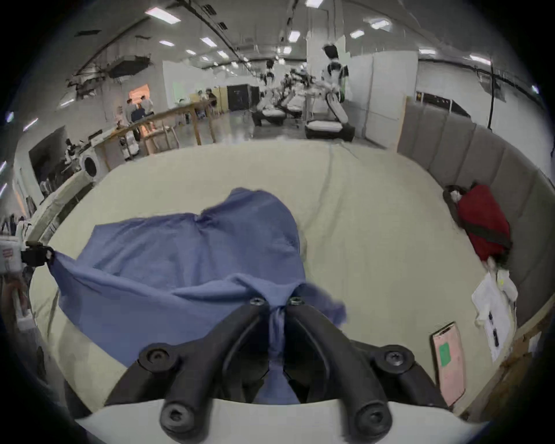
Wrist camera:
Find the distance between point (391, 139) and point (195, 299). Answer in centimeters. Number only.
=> 292.2
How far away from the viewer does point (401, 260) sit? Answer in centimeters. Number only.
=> 25.1
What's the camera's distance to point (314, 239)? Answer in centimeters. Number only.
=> 29.7
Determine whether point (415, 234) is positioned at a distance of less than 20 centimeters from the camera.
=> no
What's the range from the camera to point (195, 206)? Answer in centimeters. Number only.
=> 38.0
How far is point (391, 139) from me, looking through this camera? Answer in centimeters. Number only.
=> 193.2
